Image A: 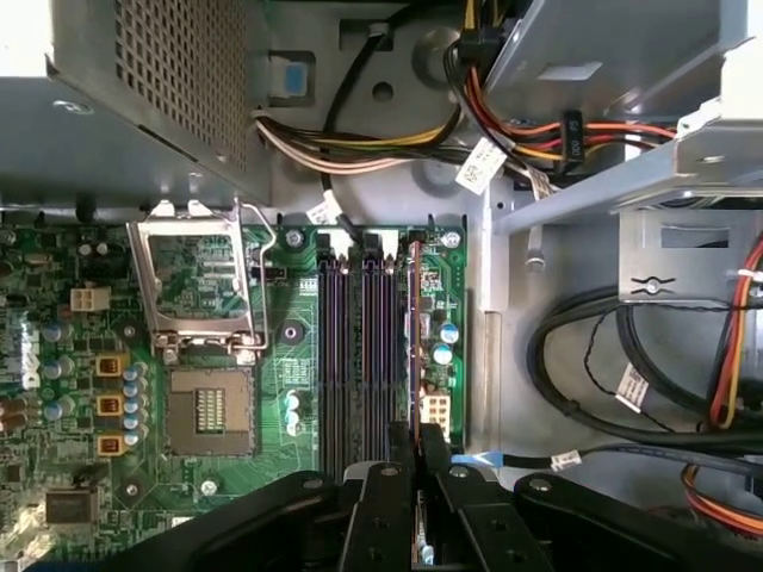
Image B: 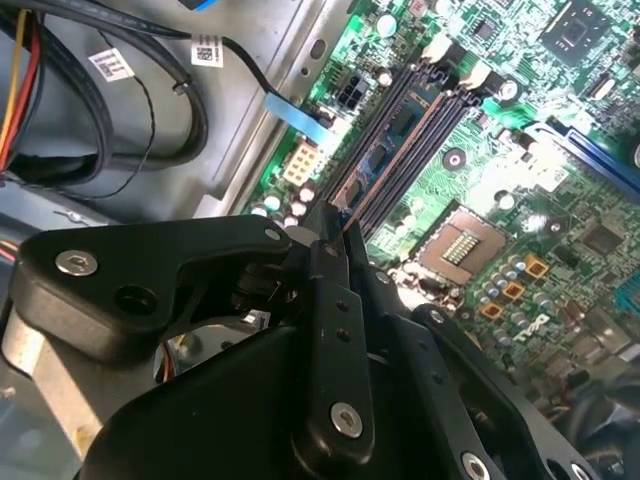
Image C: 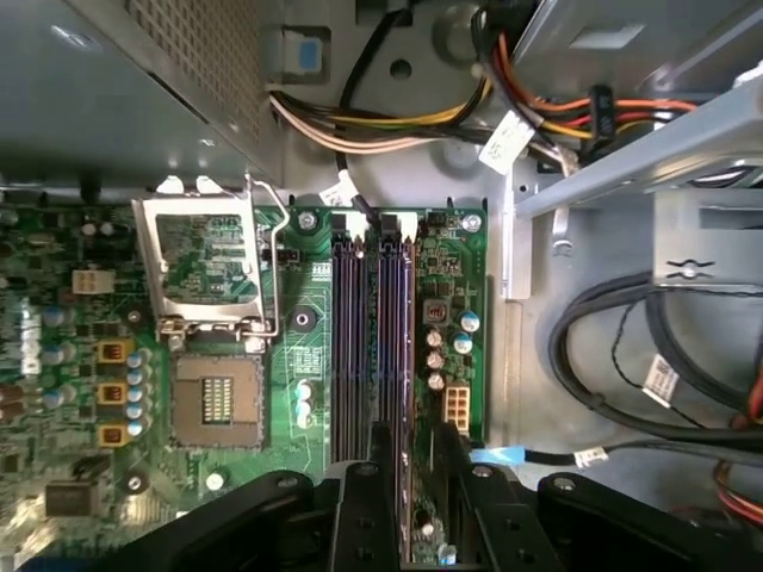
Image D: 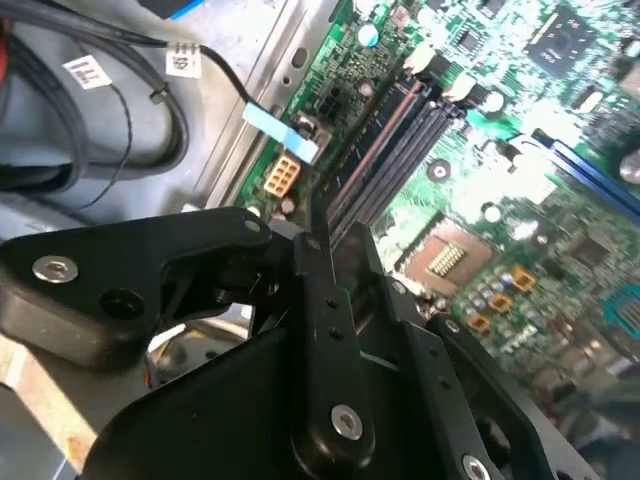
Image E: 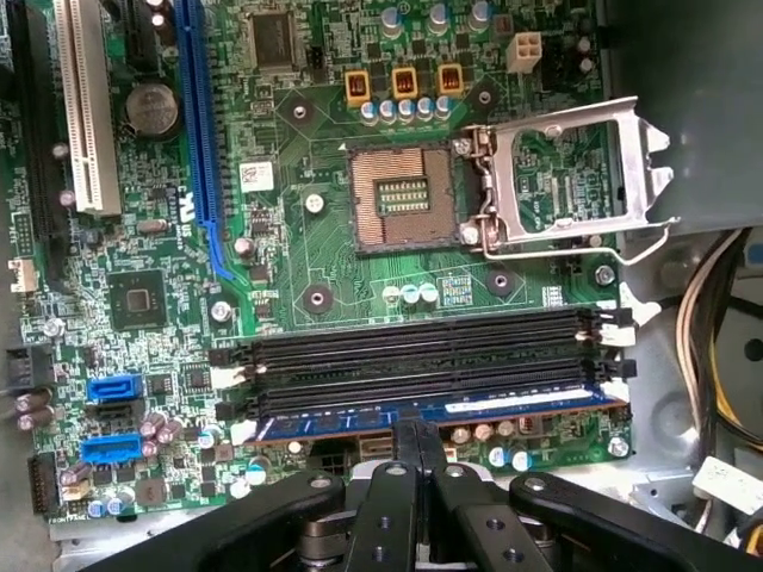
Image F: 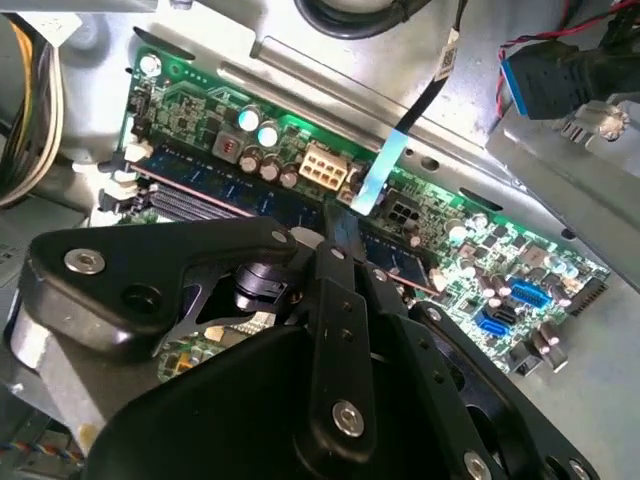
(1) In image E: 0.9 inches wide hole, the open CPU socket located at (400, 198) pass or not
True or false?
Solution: False
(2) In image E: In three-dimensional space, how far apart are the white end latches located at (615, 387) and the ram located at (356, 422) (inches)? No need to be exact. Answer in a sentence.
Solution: I get 4 inches.
